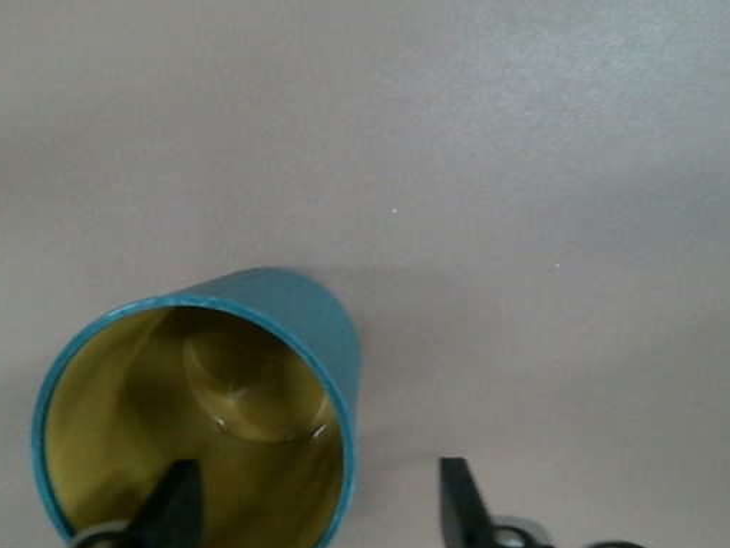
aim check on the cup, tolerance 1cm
Nope
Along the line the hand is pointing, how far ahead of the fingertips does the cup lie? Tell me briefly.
5.5cm along the approach axis.
